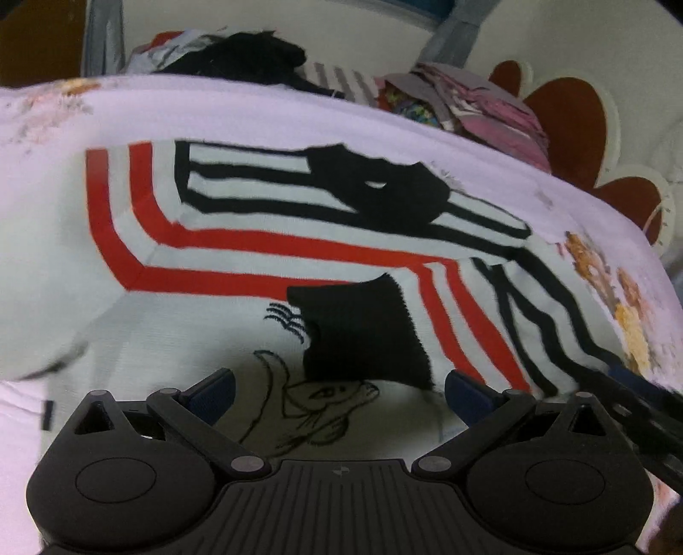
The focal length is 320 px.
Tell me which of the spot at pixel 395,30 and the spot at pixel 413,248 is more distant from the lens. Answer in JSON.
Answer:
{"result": "spot at pixel 395,30"}
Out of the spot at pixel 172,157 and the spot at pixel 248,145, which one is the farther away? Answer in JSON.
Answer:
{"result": "spot at pixel 248,145"}
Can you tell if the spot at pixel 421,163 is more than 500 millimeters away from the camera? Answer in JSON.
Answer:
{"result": false}
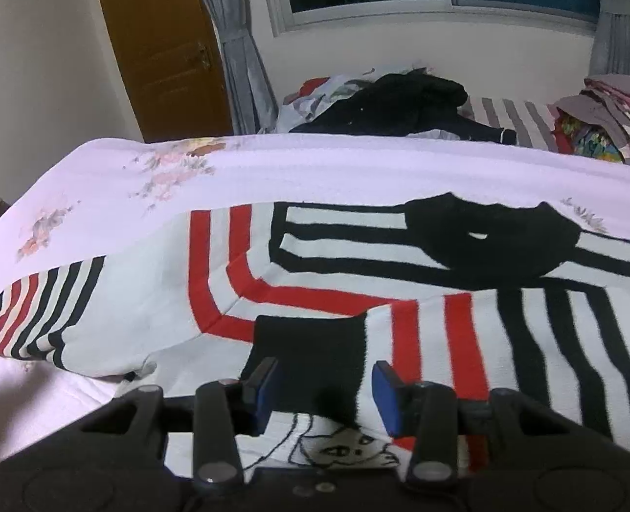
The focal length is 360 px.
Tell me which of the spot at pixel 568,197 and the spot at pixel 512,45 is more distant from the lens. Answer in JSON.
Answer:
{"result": "spot at pixel 512,45"}
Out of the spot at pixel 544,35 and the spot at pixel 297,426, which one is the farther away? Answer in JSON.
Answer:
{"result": "spot at pixel 544,35"}
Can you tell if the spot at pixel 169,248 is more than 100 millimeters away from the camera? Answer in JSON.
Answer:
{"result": true}
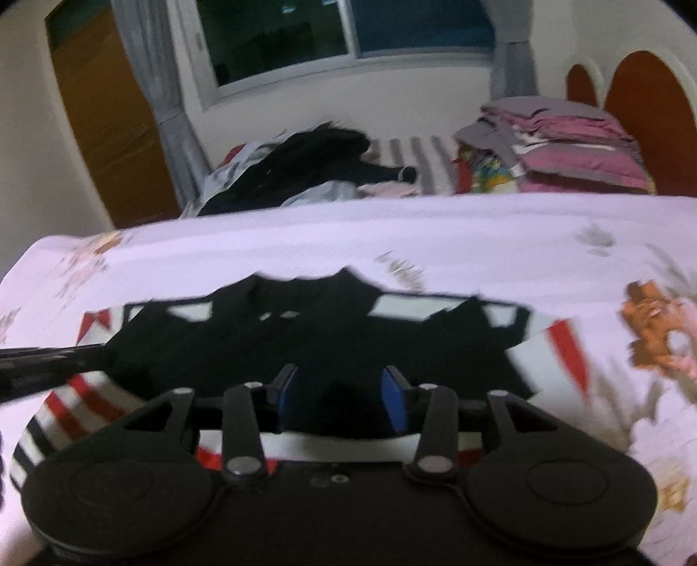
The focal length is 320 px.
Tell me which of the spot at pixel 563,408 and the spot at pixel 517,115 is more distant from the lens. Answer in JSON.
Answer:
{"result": "spot at pixel 517,115"}
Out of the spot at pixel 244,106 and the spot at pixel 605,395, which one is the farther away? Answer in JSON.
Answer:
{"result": "spot at pixel 244,106"}
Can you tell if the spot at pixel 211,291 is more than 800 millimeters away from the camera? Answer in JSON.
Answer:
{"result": false}
